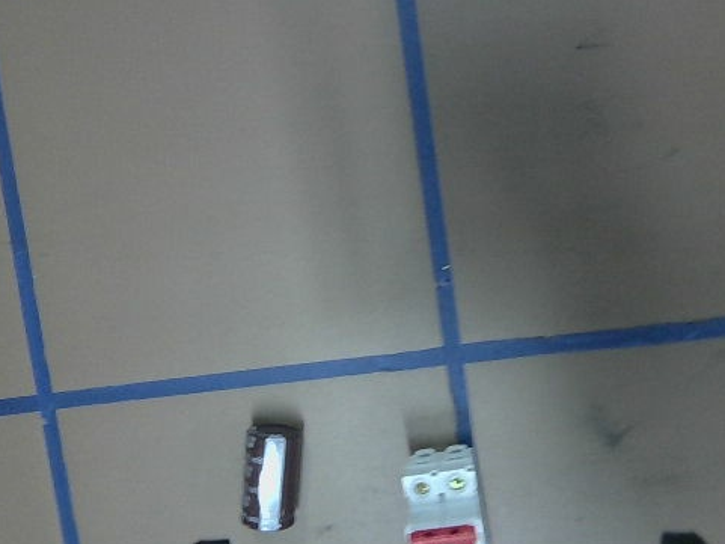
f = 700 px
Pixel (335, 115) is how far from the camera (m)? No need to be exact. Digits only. 0.37
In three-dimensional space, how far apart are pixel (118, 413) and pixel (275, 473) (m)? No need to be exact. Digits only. 0.10
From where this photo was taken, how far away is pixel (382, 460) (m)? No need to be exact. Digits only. 0.37
